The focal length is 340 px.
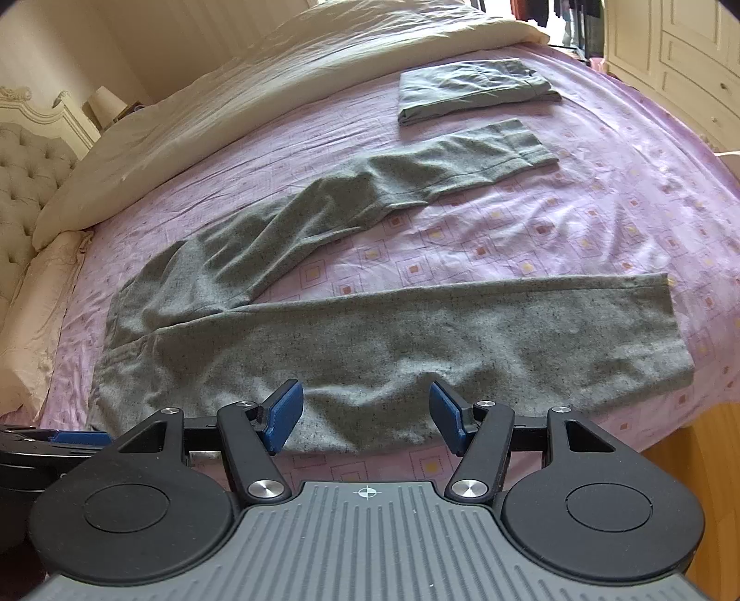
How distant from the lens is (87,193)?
0.797 meters

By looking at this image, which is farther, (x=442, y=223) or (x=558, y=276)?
(x=442, y=223)

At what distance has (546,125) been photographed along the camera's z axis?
18.17 inches

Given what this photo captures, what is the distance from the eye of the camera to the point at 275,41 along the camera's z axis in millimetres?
1004

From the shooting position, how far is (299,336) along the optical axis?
1.273ft

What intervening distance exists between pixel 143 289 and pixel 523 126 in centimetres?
70.3

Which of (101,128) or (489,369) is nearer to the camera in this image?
(489,369)

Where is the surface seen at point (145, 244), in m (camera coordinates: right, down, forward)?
(-0.496, -0.145, 0.643)

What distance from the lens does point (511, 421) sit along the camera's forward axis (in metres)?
0.084

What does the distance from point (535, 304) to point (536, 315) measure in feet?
0.040

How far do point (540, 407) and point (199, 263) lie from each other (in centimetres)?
51.1

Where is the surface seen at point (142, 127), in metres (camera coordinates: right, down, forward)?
(-0.912, -0.738, 1.019)

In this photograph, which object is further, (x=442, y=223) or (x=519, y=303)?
(x=442, y=223)

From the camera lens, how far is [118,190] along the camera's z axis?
77.6cm

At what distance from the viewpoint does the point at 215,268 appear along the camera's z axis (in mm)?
480

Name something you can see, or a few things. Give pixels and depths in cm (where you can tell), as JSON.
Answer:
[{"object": "tufted headboard", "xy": [33, 170]}, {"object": "cream duvet", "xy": [231, 107], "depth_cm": 78.6}, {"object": "folded grey garment", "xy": [471, 88], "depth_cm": 53.2}]

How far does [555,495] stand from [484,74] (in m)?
0.756

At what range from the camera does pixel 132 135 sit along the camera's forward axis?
3.285 feet
